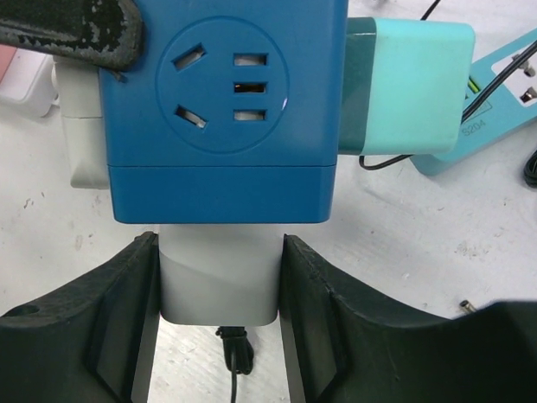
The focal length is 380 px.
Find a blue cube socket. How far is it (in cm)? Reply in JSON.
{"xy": [220, 109], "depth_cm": 8.8}
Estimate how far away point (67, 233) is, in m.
0.302
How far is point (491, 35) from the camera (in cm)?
26.9
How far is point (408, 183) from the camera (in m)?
0.258
